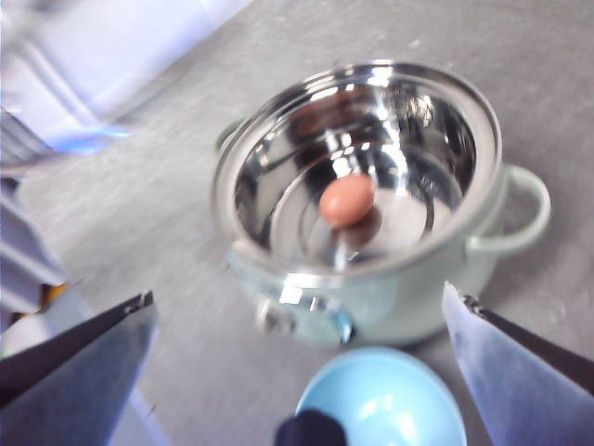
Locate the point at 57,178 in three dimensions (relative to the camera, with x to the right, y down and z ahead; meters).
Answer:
(-0.416, -0.072, 0.708)

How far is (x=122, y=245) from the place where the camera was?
560mm

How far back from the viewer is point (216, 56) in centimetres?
79.8

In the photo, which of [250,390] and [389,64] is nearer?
[389,64]

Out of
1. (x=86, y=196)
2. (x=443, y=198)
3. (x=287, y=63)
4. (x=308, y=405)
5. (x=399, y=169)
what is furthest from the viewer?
(x=287, y=63)

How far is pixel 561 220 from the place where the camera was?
1.306 feet

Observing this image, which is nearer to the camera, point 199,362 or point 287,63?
point 199,362

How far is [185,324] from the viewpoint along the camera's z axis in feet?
1.50

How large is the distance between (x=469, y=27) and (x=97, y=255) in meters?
0.61

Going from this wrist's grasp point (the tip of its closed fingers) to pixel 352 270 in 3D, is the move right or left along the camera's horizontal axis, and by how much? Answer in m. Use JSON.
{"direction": "right", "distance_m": 0.032}

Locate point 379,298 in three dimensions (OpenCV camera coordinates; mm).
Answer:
(51, 53, 287)

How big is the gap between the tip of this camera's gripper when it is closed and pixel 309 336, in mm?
209

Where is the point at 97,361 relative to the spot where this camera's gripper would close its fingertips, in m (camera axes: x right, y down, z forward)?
(-0.046, 0.006, -0.039)

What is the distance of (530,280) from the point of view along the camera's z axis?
14.74 inches

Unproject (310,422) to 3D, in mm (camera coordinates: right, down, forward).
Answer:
(4, 149, 311)

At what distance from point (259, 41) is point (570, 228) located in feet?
2.02

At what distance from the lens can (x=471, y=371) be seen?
0.12 m

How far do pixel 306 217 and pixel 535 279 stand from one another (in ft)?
0.72

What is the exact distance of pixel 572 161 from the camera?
0.43 meters

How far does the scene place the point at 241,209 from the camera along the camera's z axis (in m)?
0.37

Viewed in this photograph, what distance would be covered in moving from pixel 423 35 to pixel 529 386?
2.115ft

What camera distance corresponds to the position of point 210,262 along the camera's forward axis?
0.50 m

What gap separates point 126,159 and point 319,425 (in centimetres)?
53.5

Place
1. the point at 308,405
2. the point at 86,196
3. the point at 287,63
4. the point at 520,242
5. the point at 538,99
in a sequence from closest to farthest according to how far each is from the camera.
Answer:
the point at 520,242 → the point at 308,405 → the point at 538,99 → the point at 86,196 → the point at 287,63

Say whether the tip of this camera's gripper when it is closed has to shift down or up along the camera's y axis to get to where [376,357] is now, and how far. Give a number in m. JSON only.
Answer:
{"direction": "down", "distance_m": 0.077}

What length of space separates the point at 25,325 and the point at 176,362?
0.24m
